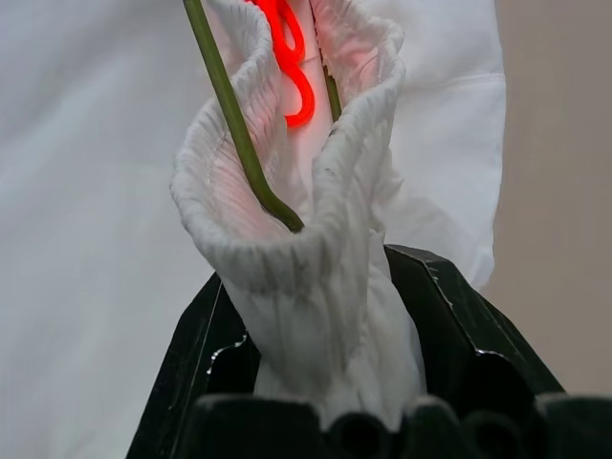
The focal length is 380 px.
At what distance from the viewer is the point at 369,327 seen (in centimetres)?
6.4

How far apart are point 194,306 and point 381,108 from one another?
0.163 feet

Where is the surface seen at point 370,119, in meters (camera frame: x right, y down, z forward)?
(0.013, -0.020, 0.068)

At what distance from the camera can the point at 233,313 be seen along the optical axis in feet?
0.211

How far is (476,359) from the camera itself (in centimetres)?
5.8

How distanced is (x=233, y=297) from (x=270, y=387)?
0.016 m

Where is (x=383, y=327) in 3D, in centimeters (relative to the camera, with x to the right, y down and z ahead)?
(1.4, 1.7, 6.5)

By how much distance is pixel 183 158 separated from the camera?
0.199ft

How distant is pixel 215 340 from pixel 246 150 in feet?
0.107

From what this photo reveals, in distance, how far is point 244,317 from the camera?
0.062m

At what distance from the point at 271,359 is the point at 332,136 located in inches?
1.52

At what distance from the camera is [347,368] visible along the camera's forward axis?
2.41 inches

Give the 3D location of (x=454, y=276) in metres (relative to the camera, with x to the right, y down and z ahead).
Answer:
(0.028, 0.009, 0.067)

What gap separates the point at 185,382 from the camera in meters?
0.056

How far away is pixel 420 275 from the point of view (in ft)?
0.225

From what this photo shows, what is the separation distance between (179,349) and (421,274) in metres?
0.044

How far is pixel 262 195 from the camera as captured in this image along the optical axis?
0.069m
